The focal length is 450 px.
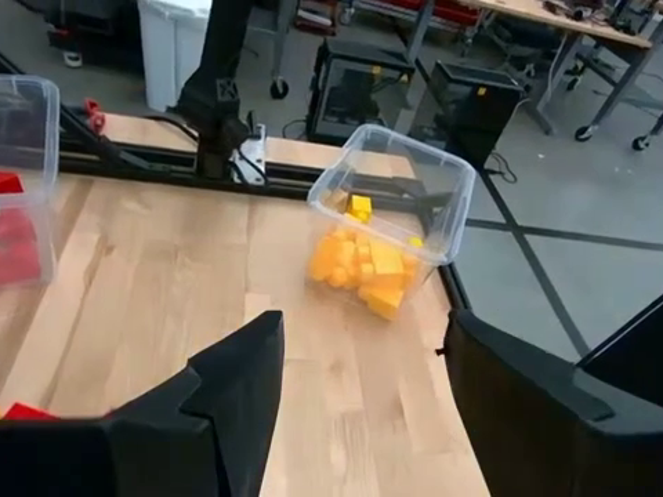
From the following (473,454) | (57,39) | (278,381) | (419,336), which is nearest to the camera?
(278,381)

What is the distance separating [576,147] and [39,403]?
381.2cm

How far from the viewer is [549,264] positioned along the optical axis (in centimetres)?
225.5

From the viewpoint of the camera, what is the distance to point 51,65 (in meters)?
2.497

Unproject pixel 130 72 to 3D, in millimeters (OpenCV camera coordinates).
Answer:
(-1207, -1057, 2652)

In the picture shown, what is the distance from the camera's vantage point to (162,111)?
8.057 feet

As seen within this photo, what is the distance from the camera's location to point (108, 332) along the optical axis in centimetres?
50.6

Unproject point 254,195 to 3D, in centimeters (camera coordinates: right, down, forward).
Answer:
(-12.8, -8.8, 74.3)

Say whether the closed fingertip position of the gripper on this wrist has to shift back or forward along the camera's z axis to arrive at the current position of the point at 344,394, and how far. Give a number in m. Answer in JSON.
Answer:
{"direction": "forward", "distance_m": 0.411}

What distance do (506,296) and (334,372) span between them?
1664mm

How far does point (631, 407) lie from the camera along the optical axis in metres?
0.063

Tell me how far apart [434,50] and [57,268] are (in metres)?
3.942

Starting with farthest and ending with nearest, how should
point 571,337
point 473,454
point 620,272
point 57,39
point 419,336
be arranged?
point 57,39, point 620,272, point 571,337, point 419,336, point 473,454

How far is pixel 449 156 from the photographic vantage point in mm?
681

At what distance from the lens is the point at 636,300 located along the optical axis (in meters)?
2.204

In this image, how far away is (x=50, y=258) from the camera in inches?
19.97

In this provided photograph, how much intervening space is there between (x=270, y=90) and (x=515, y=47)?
7.113 ft

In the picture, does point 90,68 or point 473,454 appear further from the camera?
point 90,68

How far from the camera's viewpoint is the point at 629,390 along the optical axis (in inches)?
58.79

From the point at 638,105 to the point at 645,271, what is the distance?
1950 mm

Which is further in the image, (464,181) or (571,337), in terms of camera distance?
(571,337)

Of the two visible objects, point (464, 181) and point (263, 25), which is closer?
point (464, 181)

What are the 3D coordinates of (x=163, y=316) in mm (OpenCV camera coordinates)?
(-204, 83, 538)

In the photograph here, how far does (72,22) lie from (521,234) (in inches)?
107.82

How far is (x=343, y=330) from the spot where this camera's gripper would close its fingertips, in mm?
485

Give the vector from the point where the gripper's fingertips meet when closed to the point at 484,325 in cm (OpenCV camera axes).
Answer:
(2.3, -0.3, -1.3)

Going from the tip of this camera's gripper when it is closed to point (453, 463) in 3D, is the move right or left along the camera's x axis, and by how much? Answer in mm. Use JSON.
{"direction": "right", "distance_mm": 126}
